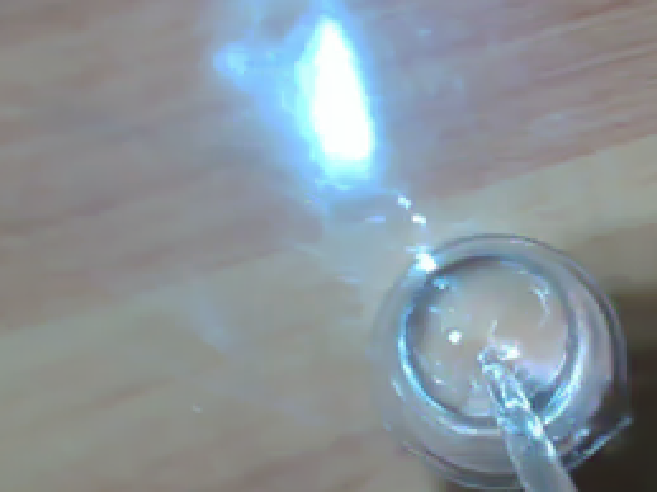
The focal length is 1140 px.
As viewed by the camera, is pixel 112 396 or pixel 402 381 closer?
pixel 402 381

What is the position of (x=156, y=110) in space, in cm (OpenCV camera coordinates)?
(-6.1, -4.8, 41.4)

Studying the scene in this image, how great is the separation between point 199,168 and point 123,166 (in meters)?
0.03

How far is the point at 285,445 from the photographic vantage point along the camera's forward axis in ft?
1.36

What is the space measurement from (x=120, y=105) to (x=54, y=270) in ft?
0.21

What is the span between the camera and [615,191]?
0.40 m

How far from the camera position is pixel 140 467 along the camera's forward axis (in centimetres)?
42.2

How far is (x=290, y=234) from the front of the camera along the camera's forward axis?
0.41 m

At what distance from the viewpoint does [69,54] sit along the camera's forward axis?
1.366ft

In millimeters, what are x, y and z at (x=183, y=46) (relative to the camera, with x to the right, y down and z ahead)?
(-51, -70, 412)

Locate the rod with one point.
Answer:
(541, 462)

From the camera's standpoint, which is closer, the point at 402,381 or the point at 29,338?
the point at 402,381

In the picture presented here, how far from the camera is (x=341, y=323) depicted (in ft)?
1.35

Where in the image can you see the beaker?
[500,363]

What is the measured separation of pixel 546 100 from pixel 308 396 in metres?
0.14

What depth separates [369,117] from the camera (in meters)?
0.41

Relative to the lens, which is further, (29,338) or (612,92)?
(29,338)

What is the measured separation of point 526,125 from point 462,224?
0.135 ft

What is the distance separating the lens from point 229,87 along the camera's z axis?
1.349 feet
